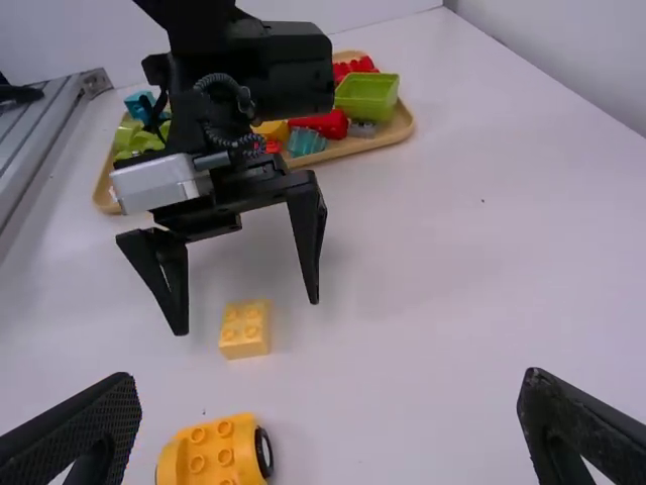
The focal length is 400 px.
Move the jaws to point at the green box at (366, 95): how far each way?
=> 4.8 centimetres to the right, 3.0 centimetres up.
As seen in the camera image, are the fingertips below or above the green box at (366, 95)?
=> Below.
